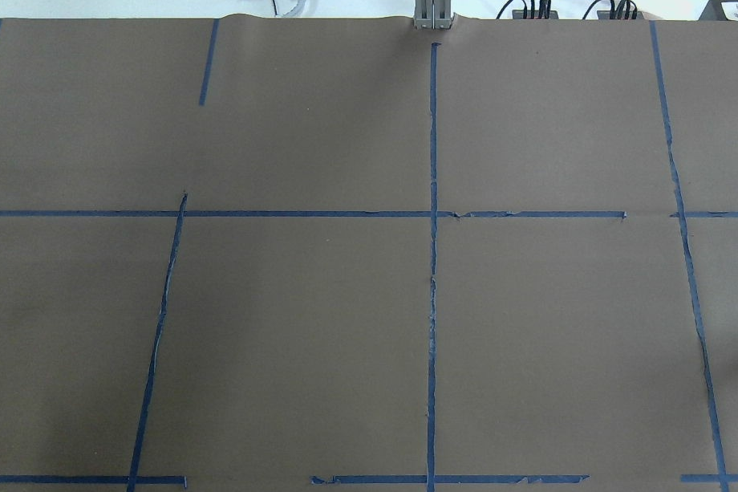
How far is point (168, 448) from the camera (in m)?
0.765
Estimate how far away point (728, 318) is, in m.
0.837
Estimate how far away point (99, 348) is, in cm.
81.7
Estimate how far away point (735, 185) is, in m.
0.921
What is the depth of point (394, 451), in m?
0.769
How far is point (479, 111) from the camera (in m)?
0.972
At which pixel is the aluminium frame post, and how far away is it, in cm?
(431, 10), 99.2 cm
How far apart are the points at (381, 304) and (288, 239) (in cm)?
18.5
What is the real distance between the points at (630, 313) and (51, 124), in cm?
99.9
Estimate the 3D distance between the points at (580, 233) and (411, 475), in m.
0.445
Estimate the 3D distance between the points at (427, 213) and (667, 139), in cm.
42.7
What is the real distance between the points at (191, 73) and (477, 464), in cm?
81.7
